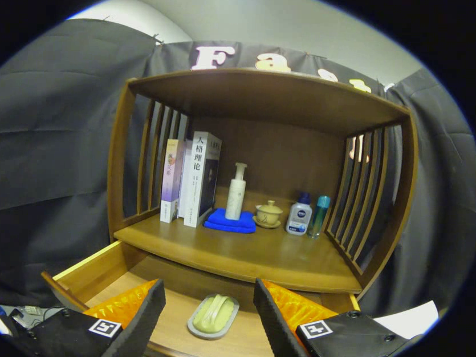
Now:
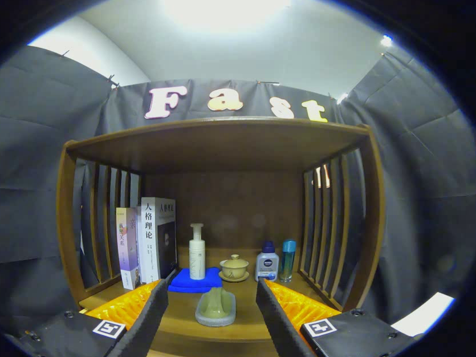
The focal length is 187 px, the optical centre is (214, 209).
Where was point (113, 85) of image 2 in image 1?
[158, 42]
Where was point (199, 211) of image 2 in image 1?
[243, 155]
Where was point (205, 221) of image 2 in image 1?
[249, 163]
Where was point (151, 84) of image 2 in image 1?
[198, 43]
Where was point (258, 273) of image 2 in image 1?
[290, 223]
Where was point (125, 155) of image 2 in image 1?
[179, 95]
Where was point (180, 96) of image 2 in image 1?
[228, 55]
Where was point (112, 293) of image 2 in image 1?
[147, 226]
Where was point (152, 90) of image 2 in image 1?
[199, 48]
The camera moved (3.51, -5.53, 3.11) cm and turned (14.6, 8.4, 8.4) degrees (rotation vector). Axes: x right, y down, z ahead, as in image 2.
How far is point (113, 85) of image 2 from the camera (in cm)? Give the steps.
Same point in image 1: (158, 42)
Lens distortion: too large to triangulate
Estimated depth: about 101.0 cm
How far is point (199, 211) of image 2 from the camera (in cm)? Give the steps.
Same point in image 1: (243, 155)
Lens distortion: too large to triangulate
Estimated depth: about 58.7 cm
